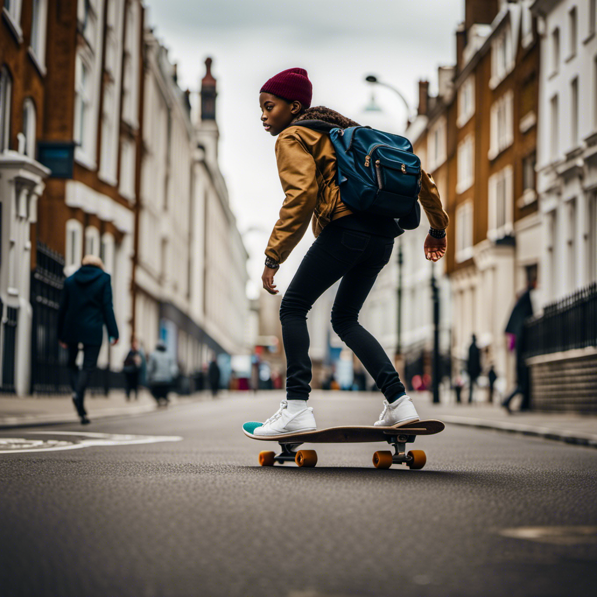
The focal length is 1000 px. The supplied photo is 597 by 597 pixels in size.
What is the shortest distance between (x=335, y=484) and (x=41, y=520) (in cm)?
150

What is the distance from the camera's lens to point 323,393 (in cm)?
5884

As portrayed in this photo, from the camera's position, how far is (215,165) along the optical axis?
70.2 m

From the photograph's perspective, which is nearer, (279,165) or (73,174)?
(279,165)

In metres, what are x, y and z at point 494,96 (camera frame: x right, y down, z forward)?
(7.79, -8.05, 39.66)

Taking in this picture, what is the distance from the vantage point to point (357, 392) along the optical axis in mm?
56188

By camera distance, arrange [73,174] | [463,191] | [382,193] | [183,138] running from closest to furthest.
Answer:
[382,193] < [73,174] < [463,191] < [183,138]

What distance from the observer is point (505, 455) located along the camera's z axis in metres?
7.23

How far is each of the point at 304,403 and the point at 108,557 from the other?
8.09 feet

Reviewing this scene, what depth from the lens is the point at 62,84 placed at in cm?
2653

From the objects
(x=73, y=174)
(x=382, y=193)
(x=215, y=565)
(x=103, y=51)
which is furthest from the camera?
(x=103, y=51)

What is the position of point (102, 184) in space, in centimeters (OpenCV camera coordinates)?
(-605, -352, 3078)

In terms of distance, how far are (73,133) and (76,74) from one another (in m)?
1.87

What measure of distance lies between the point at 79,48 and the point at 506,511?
2567 centimetres

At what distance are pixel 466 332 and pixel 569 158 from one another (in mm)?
18518

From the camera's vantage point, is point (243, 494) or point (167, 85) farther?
point (167, 85)

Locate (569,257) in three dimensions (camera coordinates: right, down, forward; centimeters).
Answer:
(736, -110, 2706)

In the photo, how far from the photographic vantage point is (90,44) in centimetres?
2892

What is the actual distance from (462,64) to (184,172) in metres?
16.5

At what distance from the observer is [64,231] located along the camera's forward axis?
27.3 meters

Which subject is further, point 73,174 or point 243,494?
point 73,174

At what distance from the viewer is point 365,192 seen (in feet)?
16.9

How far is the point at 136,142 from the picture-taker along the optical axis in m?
36.9
